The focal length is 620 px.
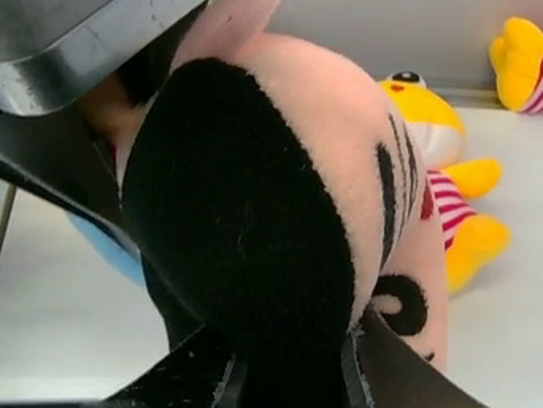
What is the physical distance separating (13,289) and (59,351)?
62 millimetres

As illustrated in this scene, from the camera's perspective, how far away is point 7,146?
13.6 cm

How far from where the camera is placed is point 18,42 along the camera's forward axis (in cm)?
6.8

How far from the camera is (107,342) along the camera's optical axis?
1.488ft

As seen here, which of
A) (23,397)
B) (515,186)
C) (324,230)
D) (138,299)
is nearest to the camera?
(324,230)

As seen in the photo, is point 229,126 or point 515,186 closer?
point 229,126

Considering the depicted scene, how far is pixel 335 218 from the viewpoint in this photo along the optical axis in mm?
93

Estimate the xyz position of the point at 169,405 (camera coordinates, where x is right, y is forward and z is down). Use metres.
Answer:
(-0.012, 0.076, 0.024)

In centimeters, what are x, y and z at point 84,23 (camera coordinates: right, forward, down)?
(-2.1, 7.2, -2.0)

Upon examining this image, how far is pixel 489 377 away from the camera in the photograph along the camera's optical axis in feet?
1.49

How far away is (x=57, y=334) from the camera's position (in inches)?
17.89

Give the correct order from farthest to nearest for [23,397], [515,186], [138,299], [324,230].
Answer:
[515,186] > [138,299] > [23,397] > [324,230]

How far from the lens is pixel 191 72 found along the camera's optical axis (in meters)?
0.10

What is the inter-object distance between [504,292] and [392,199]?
16.64 inches

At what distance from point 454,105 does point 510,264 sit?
185 mm

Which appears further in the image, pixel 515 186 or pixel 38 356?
pixel 515 186

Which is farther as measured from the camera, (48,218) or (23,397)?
(48,218)

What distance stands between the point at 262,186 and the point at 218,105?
14 mm

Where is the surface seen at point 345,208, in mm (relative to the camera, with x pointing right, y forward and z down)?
(11, 94, 1)

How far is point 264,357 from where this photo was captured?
0.09m

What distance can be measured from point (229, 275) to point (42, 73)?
1.57 inches

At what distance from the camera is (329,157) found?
0.311ft

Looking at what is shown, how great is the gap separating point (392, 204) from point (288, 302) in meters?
0.03
